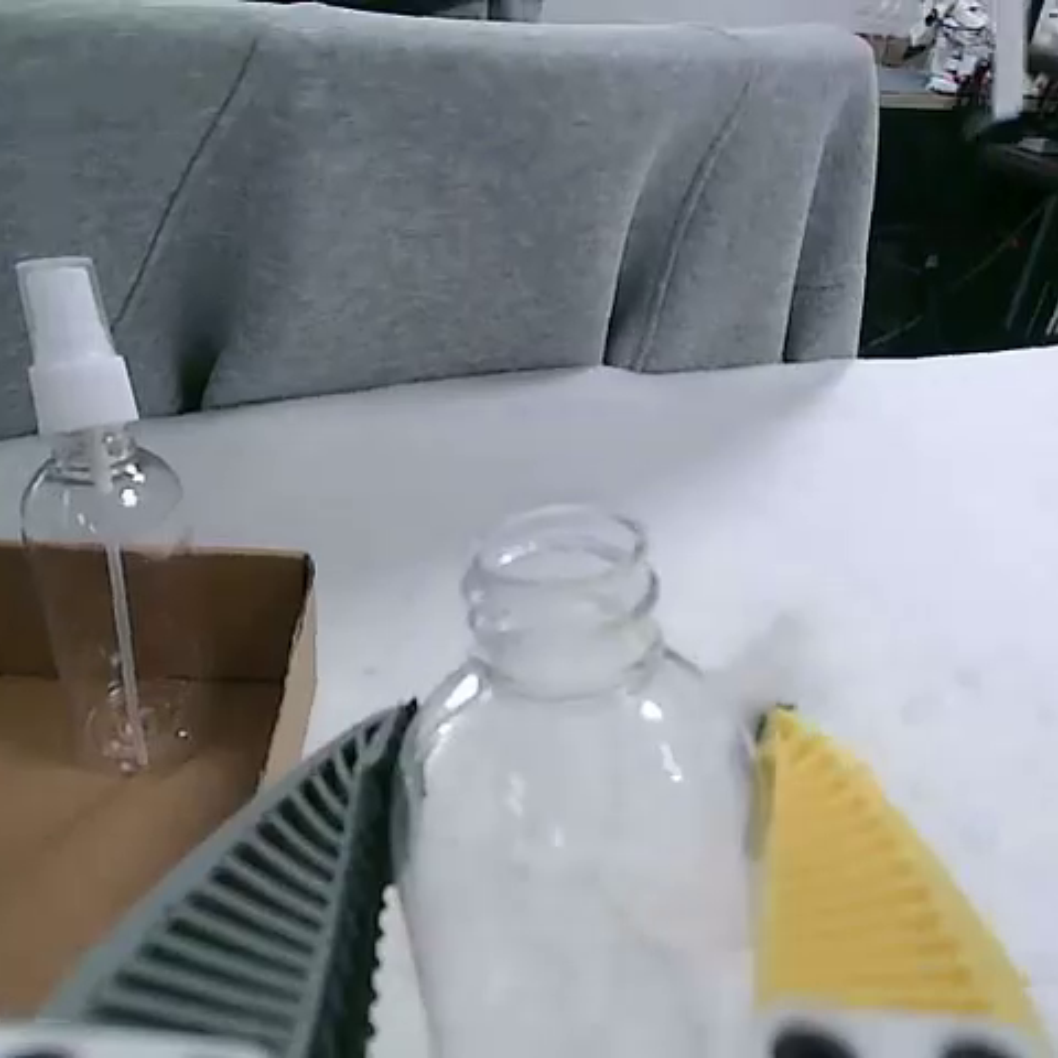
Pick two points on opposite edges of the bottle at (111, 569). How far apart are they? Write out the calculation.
True size ≈ 14.4 cm
Edge pixels: (57, 258), (147, 768)
Apparent size = √((147 - 57)² + (768 - 258)²) = 518 px
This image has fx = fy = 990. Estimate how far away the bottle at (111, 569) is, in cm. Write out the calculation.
Depth = focal length × true size / apparent size = 990 × 14.4 / 518 = 27.5 cm
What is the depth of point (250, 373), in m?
0.48
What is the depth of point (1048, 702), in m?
0.36
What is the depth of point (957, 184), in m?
2.04
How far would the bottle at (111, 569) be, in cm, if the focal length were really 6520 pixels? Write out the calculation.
Depth = focal length × true size / apparent size = 6520 × 14.4 / 518 = 181.3 cm
